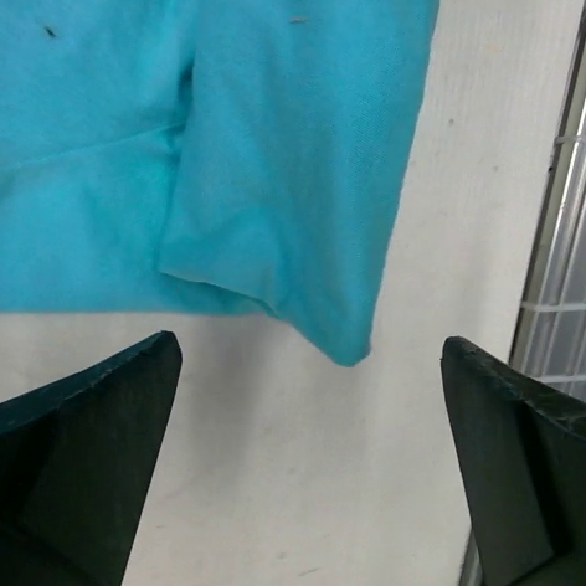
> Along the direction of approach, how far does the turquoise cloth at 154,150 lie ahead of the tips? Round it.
0.08 meters along the approach axis.
